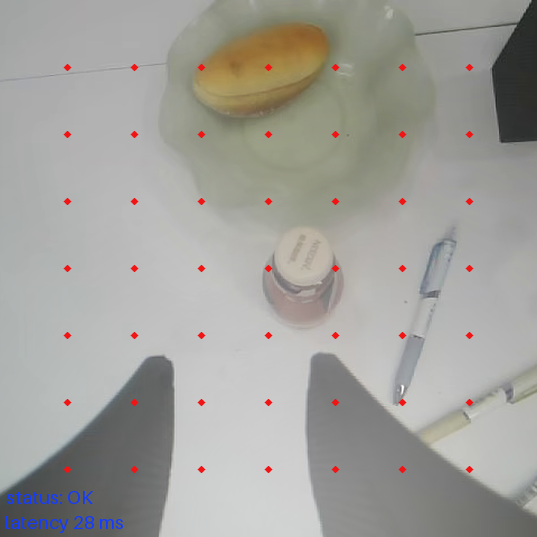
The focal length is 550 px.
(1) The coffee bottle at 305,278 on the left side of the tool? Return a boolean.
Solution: false
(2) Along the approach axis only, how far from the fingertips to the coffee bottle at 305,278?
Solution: 17.3 centimeters
